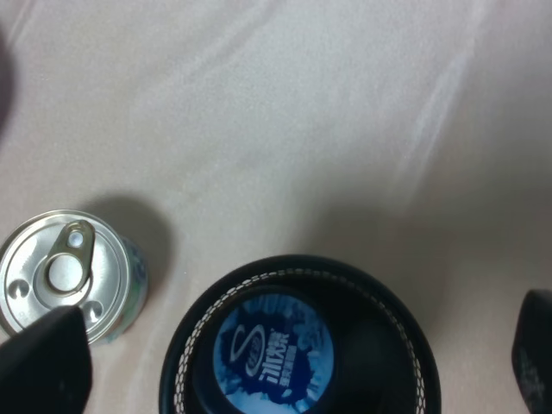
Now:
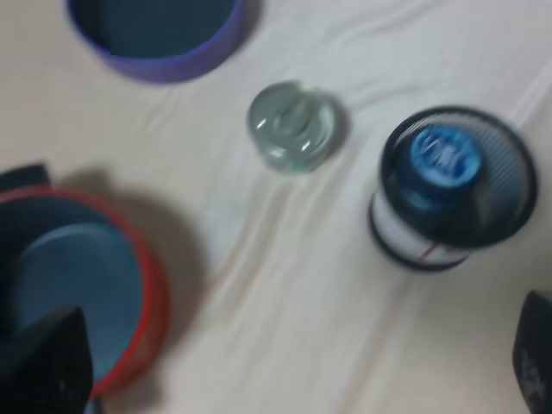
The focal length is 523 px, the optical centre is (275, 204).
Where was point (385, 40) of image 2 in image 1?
[200, 93]
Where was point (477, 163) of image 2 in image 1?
[331, 354]
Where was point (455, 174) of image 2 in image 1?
[297, 391]
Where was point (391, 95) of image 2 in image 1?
[224, 177]
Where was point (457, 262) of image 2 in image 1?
out of view
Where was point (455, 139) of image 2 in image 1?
[287, 314]
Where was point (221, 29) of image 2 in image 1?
out of view
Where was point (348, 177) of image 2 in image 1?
hidden
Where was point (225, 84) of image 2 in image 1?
out of view
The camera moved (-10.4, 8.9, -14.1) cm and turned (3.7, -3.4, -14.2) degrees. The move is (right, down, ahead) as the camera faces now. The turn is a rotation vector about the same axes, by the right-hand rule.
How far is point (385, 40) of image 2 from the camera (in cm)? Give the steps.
Same point in image 1: (200, 93)
Lens distortion: small
With the camera's turn undone = (200, 93) rotated by (-3.7, 3.4, 14.2) degrees = (257, 117)
Disparity in x = 257 - 385 = -128 px
Pixels from centre = 257 - 275 = -18 px
Depth = (focal length * move right - pixels from centre * move ahead) / disparity = (523 * (-10.4) - (-18) * (-14.1)) / (-128) = (-5439.2 - 253.8) / (-128) = -5693 / (-128) = 44.5 cm
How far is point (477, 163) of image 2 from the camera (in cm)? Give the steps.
Same point in image 1: (331, 354)
Lens distortion: small
With the camera's turn undone = (331, 354) rotated by (-3.7, 3.4, 14.2) degrees = (320, 405)
Disparity in y = 405 - 163 = 242 px
Pixels from centre = 405 - 204 = 201 px
Depth = (focal length * move down - pixels from centre * move ahead) / disparity = (523 * 8.9 - 201 * (-14.1)) / 242 = (4654.7 - (-2834.1)) / 242 = 7488.8 / 242 = 30.9 cm
